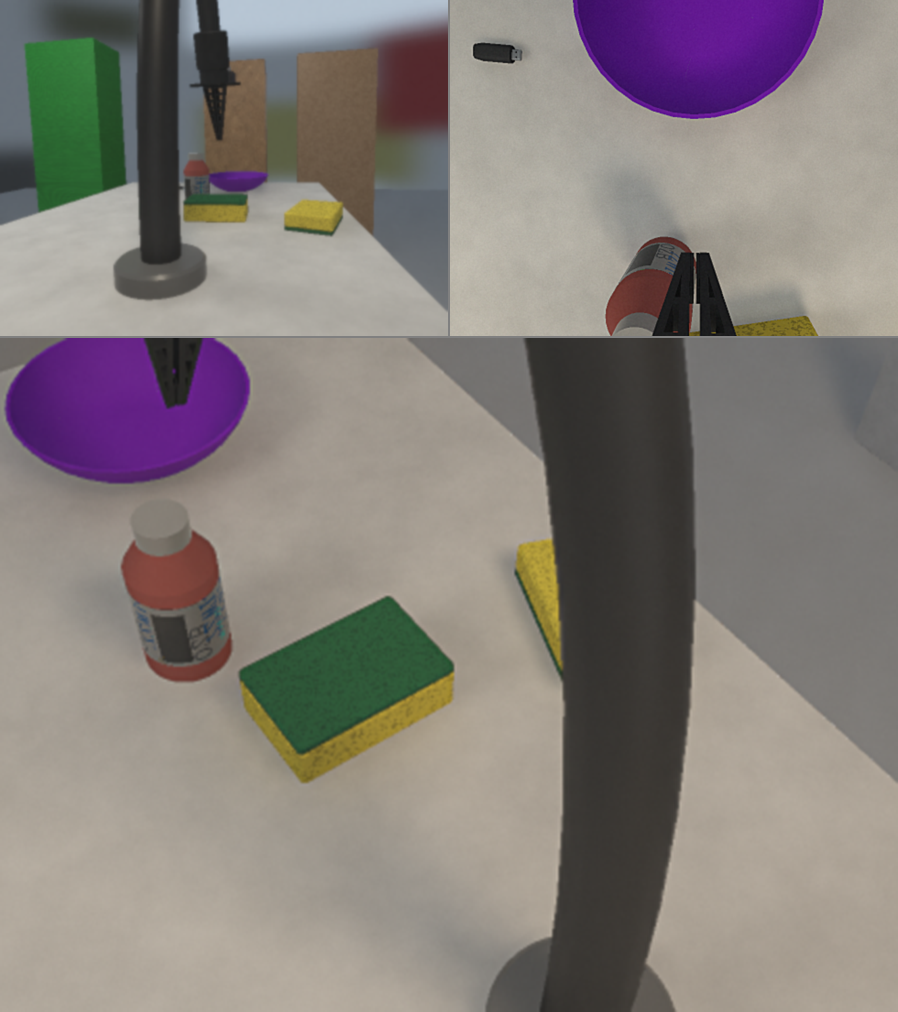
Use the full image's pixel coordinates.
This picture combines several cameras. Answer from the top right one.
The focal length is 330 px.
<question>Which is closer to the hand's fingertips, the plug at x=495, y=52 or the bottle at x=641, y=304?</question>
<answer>The bottle</answer>
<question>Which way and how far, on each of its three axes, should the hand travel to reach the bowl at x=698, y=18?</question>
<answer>0.1 cm to the right, 9.4 cm up and 16.1 cm forward</answer>
